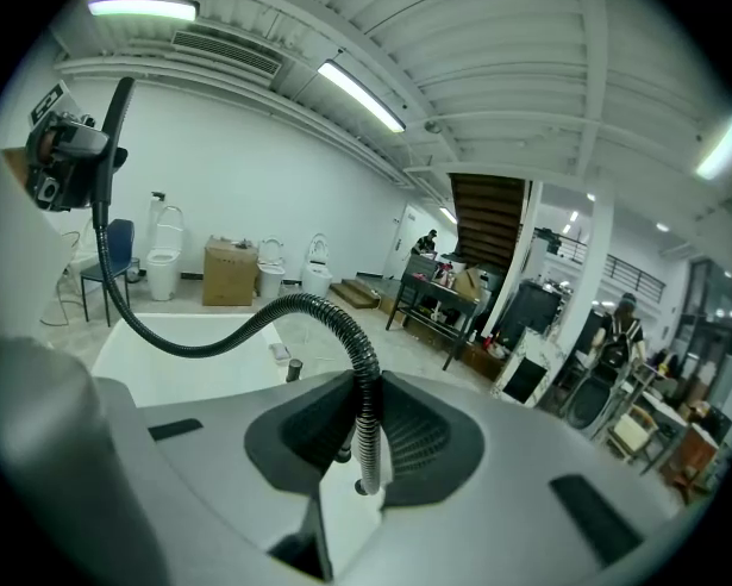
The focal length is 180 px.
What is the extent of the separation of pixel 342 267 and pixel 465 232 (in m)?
2.79

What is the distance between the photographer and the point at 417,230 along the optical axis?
15.294 ft

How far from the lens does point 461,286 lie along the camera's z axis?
215.5 centimetres

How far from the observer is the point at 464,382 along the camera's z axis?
5.619 ft

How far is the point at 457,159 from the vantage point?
2043 millimetres

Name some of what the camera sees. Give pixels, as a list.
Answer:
- hose (364, 401)

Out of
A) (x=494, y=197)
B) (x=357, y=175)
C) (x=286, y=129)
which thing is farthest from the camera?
(x=357, y=175)

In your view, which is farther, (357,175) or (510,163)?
(357,175)

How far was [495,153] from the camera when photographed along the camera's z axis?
169.9 cm

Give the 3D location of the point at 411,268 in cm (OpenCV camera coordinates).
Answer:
(73.6, -39.6, 284.6)

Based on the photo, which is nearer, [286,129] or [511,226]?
[286,129]

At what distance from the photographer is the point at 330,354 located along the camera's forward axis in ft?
5.49

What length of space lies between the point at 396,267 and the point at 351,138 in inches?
125.40

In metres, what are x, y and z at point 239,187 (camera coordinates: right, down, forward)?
(-1.687, -1.387, 1.885)

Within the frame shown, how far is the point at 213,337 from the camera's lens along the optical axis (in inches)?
28.00

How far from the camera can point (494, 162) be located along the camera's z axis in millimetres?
1852

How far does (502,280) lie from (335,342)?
280.2cm

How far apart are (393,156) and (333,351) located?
3.48 m
